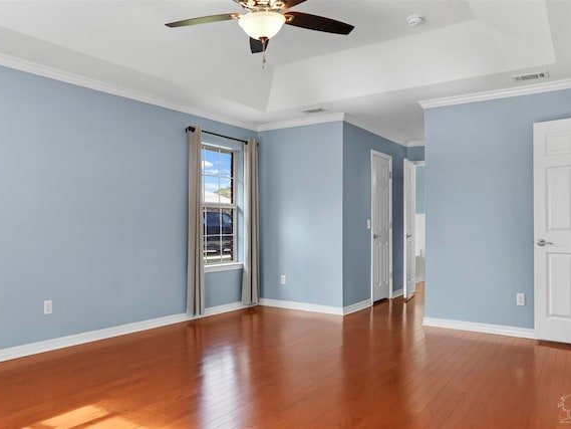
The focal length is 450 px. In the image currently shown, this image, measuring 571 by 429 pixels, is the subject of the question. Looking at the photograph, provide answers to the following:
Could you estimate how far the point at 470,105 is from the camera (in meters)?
4.96

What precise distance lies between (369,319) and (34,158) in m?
3.96

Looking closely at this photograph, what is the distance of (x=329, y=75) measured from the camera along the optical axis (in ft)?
16.5

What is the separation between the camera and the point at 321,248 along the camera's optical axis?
5950 mm

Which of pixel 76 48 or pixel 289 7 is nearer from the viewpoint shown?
pixel 289 7

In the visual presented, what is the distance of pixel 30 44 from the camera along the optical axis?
11.9ft

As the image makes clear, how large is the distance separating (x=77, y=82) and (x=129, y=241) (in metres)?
1.65

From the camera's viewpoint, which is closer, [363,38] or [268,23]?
[268,23]

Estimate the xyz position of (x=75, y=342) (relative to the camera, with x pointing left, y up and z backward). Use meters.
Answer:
(1.98, -1.20, -4.32)

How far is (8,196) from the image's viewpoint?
3.89 meters

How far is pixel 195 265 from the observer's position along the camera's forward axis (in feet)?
17.7

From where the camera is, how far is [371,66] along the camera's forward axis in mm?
4751

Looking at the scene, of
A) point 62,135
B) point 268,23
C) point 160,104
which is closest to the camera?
point 268,23

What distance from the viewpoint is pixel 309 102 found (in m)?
5.36

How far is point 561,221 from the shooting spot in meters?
4.28

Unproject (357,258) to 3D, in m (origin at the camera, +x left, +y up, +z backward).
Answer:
(-0.98, -0.60, -6.14)

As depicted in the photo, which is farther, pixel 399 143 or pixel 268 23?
pixel 399 143

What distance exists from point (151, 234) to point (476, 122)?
149 inches

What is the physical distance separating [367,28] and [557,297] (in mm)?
3108

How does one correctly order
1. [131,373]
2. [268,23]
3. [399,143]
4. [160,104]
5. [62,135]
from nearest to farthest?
[268,23] < [131,373] < [62,135] < [160,104] < [399,143]

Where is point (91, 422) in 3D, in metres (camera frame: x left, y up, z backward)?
(1.13, -1.22, -2.68)

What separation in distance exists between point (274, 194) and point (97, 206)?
2.51 metres

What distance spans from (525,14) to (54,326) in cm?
475
